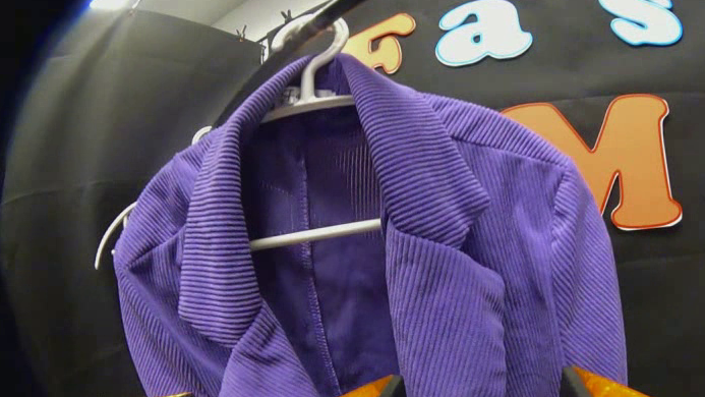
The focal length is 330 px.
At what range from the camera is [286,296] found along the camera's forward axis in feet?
0.75

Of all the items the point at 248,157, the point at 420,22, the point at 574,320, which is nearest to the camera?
the point at 574,320

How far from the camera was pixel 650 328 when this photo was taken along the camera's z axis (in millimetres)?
417

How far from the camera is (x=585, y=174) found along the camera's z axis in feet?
1.68

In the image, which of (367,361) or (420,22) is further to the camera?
(420,22)

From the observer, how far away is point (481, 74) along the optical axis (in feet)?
2.13

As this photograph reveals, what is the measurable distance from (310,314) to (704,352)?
846mm

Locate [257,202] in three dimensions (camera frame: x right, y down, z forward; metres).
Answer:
(-0.069, 0.001, 0.228)

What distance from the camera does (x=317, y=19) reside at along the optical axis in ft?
0.72

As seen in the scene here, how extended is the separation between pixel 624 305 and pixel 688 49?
2.347ft

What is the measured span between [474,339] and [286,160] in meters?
0.18

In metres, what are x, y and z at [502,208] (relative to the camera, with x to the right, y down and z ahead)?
(0.096, 0.006, 0.194)

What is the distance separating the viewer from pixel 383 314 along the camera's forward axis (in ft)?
0.70

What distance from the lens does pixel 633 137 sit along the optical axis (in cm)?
45.7

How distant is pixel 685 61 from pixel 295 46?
2.562 ft

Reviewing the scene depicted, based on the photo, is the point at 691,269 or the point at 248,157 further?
the point at 691,269

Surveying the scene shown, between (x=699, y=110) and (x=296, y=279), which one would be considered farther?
(x=699, y=110)

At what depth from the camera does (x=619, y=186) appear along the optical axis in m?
0.47

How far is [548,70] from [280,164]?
634 mm

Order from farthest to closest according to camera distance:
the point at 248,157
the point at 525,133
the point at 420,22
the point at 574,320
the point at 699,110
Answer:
the point at 420,22
the point at 699,110
the point at 248,157
the point at 525,133
the point at 574,320

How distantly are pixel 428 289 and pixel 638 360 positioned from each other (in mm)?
712

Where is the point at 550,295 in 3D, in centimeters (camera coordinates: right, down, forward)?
(12.3, 7.0, 16.9)

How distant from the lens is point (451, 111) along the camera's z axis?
208mm
